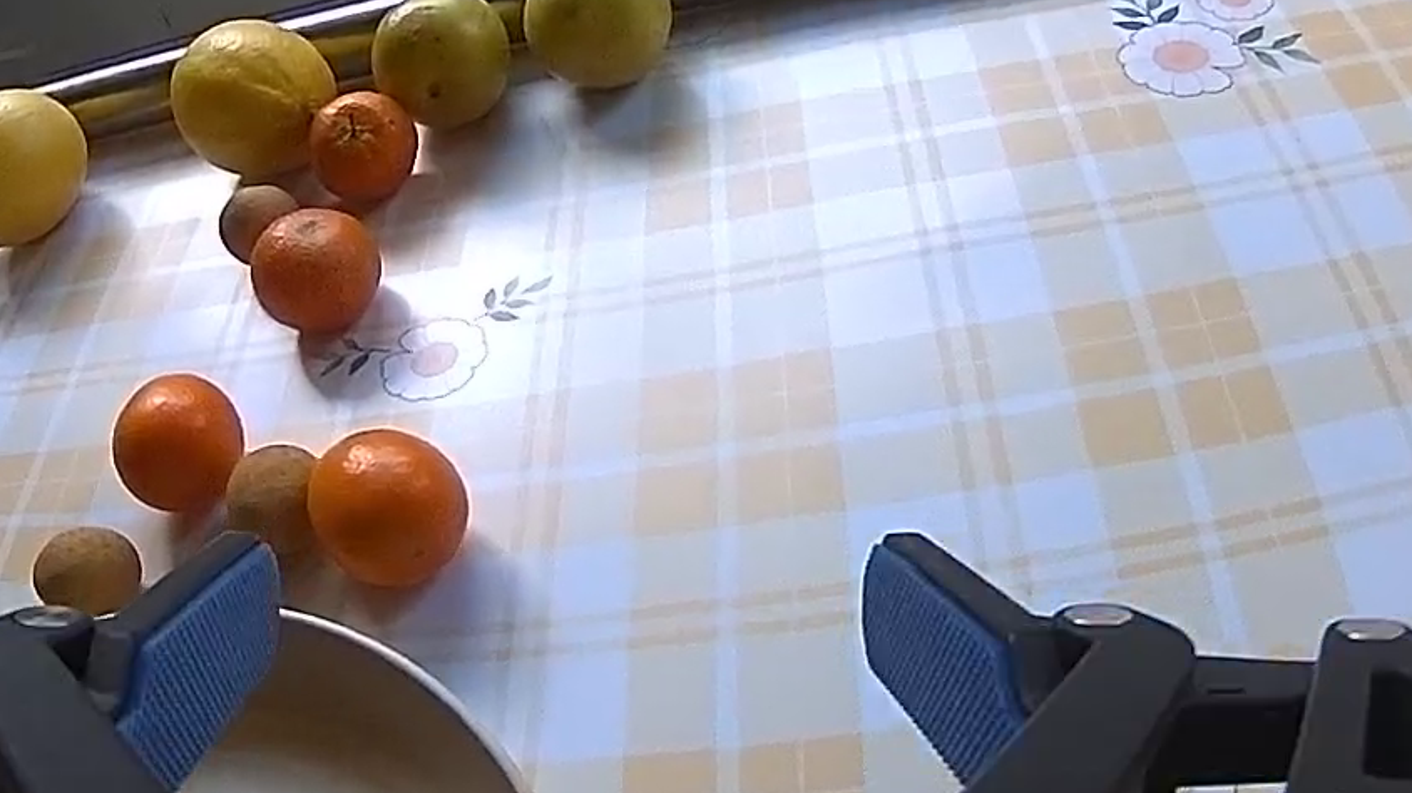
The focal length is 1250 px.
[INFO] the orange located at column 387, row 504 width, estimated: 3.8 cm.
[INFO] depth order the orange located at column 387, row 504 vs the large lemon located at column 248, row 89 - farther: The large lemon.
